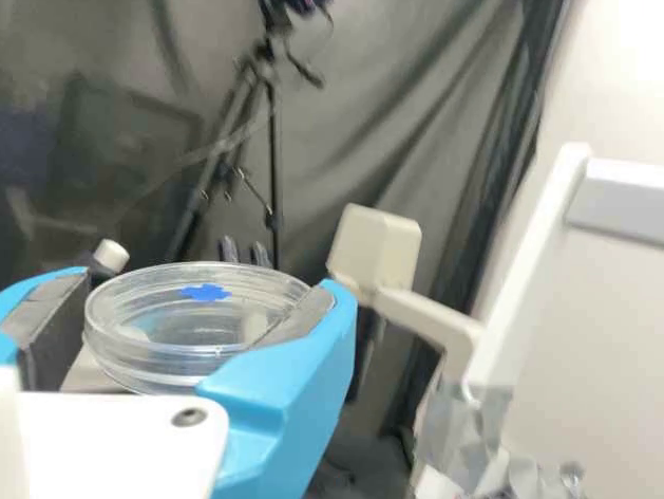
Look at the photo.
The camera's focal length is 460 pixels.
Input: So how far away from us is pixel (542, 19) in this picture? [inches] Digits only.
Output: 39.7
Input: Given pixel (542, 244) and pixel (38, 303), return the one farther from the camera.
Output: pixel (542, 244)
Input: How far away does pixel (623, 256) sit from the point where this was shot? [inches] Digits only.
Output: 34.4
